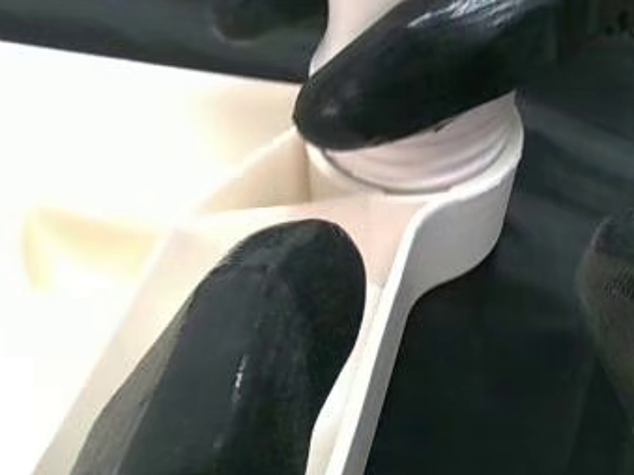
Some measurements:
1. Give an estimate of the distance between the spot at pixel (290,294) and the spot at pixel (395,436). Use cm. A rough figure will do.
I get 13cm.
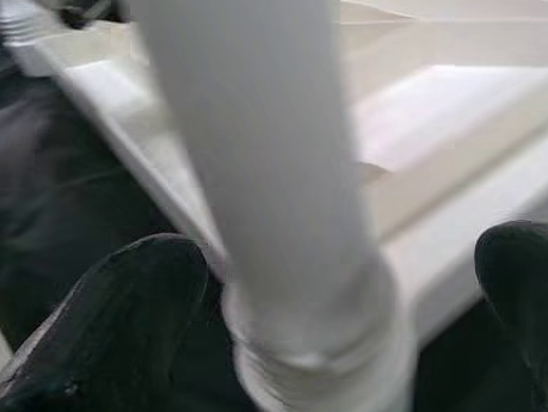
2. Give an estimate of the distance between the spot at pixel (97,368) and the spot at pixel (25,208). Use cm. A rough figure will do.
I get 29cm.
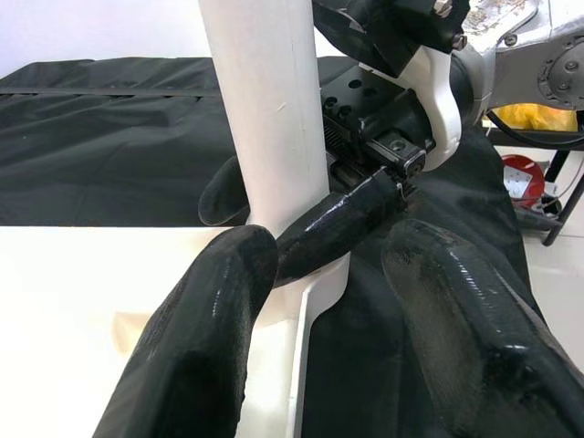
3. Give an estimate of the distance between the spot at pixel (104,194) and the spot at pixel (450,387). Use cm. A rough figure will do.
I get 31cm.
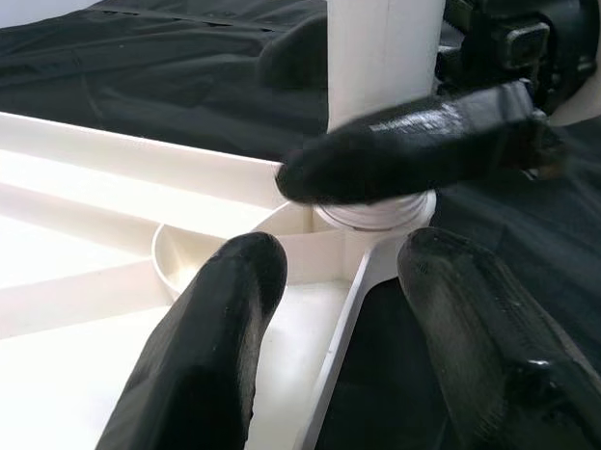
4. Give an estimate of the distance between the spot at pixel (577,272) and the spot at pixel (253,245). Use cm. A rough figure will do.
I get 18cm.
